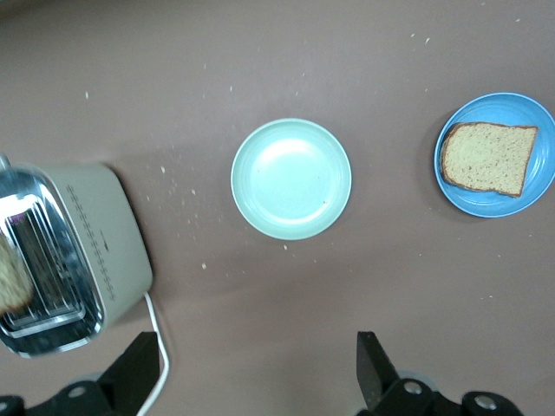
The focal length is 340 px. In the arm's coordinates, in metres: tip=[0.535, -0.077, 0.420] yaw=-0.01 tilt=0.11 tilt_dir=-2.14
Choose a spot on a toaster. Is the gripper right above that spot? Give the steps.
Toaster: pixel (68, 221)
Spot straight below the gripper: (289, 202)
Offset right in the picture ≈ -0.271 m
Offset up in the picture ≈ 0.007 m (as if seen from straight overhead; perspective puts the point's pixel below the landing spot)
Picture right, in the arm's axes = (cos(yaw), sin(yaw)) = (cos(-0.01), sin(-0.01)) = (1.000, -0.010)
Picture up, in the arm's axes = (-sin(yaw), cos(yaw)) = (0.010, 1.000)
Move = offset right × picture right + offset up × picture up = -0.271 × (1.000, -0.010) + 0.007 × (0.010, 1.000) = (-0.271, 0.010) m
Goal = tip + move = (0.535, -0.077) + (-0.271, 0.010) = (0.264, -0.067) m
Length of the move = √((-0.271)² + 0.010²) = 0.271 m
Lined up (within 0.02 m)? 0.271 ≥ 0.02, so no
